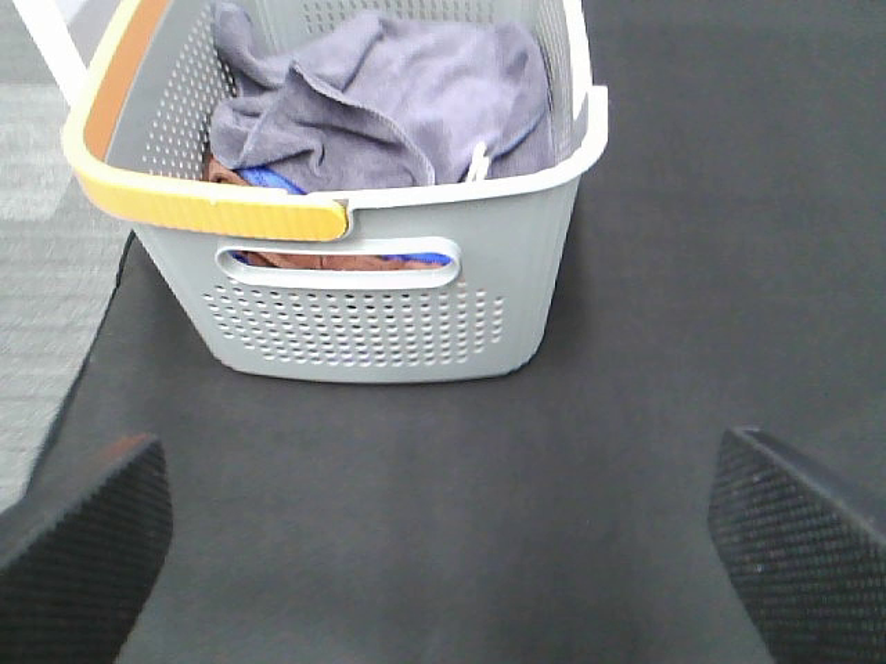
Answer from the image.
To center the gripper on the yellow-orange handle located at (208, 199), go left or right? left
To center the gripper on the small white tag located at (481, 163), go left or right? right
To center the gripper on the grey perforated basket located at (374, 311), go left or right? left
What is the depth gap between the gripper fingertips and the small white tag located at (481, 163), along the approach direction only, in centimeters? about 37.3 centimeters
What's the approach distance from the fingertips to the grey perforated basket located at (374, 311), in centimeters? about 24.9 centimeters
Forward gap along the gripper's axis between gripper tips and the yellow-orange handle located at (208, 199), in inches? about 7.6 inches
